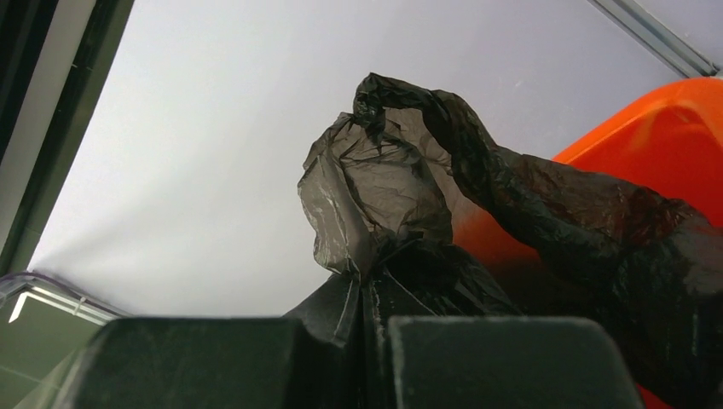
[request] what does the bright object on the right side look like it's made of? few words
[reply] Smooth, glossy plastic
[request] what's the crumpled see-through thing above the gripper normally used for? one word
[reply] Trash
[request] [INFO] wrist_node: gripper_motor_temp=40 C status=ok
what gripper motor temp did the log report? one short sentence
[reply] The log reported a gripper motor temp of 40 C.
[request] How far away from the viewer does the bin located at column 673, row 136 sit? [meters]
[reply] About 0.226 m.
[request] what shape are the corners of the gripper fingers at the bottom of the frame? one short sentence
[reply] Their visible upper corners are rounded.
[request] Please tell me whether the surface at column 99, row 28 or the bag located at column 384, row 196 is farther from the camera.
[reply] The surface at column 99, row 28.
